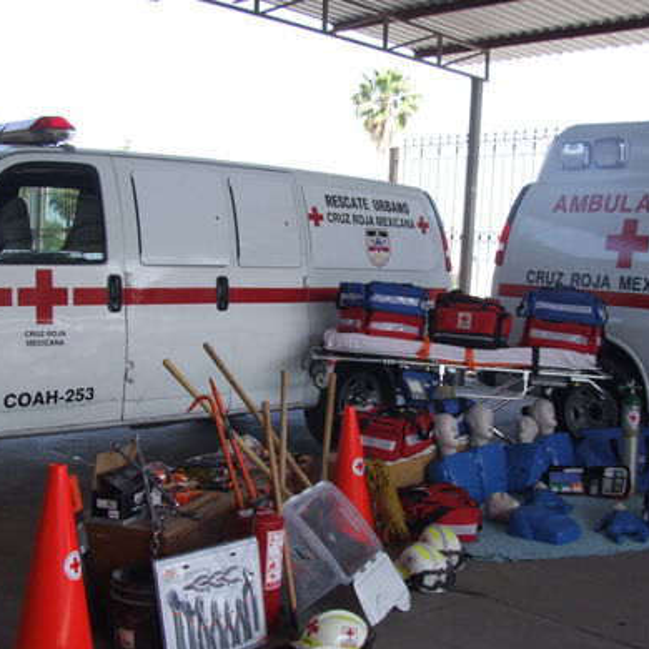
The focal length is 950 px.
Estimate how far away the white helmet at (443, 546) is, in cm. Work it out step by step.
Edges: (425, 527), (464, 561)
Real size ~ 27.9 cm
Size in the image = sqrt((464 - 425)**2 + (561 - 527)**2) = 52 px
Distance = focal length * real size / size in the image = 950 * 27.9 / 52 = 509.7 cm
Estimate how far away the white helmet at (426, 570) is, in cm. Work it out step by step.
Edges: (396, 565), (449, 565)
Real size ~ 27.3 cm
Size in the image = 449 - 396 = 53 px
Distance = focal length * real size / size in the image = 950 * 27.3 / 53 = 489.3 cm
